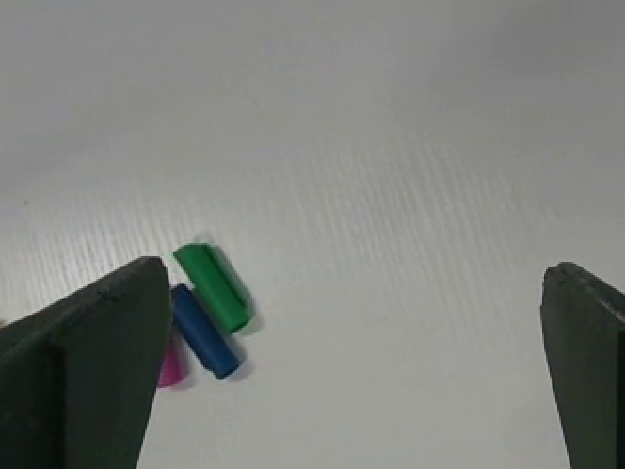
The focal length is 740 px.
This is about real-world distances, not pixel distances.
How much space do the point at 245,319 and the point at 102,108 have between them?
12.2 centimetres

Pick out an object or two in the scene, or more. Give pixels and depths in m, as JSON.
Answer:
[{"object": "green cap", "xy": [213, 285], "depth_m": 0.310}]

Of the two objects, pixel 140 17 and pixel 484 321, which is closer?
pixel 484 321

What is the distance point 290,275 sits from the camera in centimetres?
30.8

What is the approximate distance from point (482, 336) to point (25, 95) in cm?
24.1

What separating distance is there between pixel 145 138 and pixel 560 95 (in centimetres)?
18.1

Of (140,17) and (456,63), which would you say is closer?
(456,63)

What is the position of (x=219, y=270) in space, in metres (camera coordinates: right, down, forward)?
(-0.038, 0.014, 0.314)

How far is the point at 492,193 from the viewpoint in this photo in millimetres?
287

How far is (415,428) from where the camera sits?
0.931 ft

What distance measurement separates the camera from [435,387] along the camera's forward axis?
284 millimetres

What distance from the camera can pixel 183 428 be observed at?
313mm

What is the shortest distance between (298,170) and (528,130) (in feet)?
0.315

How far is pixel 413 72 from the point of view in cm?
30.3

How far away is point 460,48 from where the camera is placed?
298 mm

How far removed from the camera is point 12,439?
9.3 centimetres

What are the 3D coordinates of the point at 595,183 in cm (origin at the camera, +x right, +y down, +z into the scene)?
(10.9, -1.9, 27.4)
